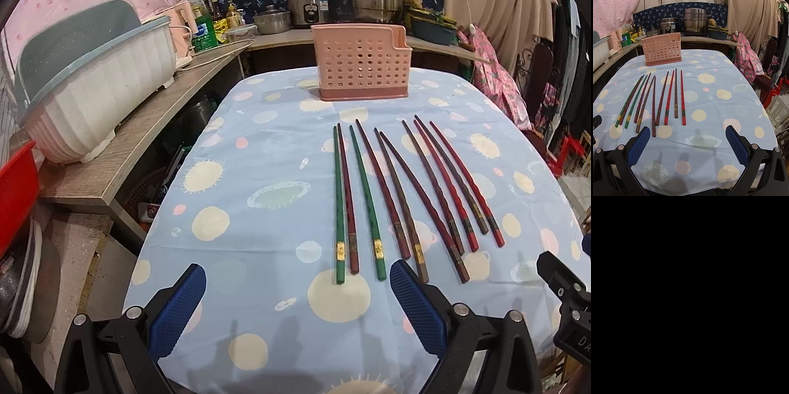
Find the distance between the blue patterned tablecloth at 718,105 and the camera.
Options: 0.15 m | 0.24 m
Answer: 0.24 m
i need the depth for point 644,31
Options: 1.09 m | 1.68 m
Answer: 1.09 m
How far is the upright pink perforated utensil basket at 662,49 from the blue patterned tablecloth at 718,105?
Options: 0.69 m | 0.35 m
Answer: 0.35 m
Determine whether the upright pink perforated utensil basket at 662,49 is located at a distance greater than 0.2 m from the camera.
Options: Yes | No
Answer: Yes
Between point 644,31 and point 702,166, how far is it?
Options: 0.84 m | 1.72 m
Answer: 1.72 m
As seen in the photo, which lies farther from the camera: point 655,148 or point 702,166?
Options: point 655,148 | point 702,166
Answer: point 655,148
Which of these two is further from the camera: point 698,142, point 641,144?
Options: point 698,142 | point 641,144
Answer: point 698,142
